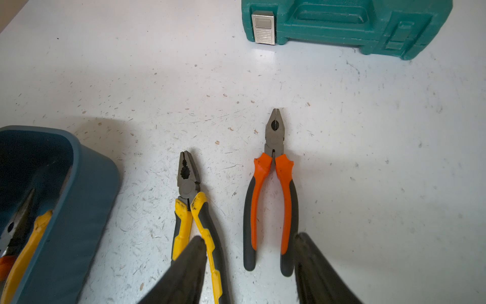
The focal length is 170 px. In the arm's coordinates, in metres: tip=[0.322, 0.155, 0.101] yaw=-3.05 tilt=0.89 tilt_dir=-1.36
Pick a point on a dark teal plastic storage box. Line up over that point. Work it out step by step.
Dark teal plastic storage box: pixel (51, 283)
Spot straight below the gripper: (264, 239)
Gap right in the image ~ -0.187 m
Gap up in the image ~ -0.033 m
Image right, in the arm's axes = (cos(yaw), sin(yaw)) = (cos(-3.05), sin(-3.05)) = (-0.996, -0.091)
Image up, in the arm's axes = (-sin(yaw), cos(yaw)) = (0.091, -0.996)
Move = gap right * image right + gap up * image up = -0.187 * (-0.996, -0.091) + (-0.033) * (0.091, -0.996) = (0.183, 0.050) m
Goal = tip + move = (0.322, 0.155) + (0.183, 0.050) = (0.505, 0.205) m
Distance to move = sqrt(0.183**2 + 0.050**2) = 0.190 m
Lined up to begin with (within 0.02 m)? 0.190 >= 0.02, so no
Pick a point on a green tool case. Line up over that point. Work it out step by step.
Green tool case: pixel (393, 27)
Spot straight below the gripper: (264, 239)
Gap right in the image ~ 0.163 m
Gap up in the image ~ 0.215 m
Image right, in the arm's axes = (cos(yaw), sin(yaw)) = (cos(-3.05), sin(-3.05)) = (-0.996, -0.091)
Image up, in the arm's axes = (-sin(yaw), cos(yaw)) = (0.091, -0.996)
Move = gap right * image right + gap up * image up = 0.163 * (-0.996, -0.091) + 0.215 * (0.091, -0.996) = (-0.143, -0.229) m
Goal = tip + move = (0.322, 0.155) + (-0.143, -0.229) = (0.179, -0.074) m
Distance to move = sqrt((-0.143)**2 + (-0.229)**2) = 0.270 m
Lined up to begin with (within 0.02 m)? 0.270 >= 0.02, so no
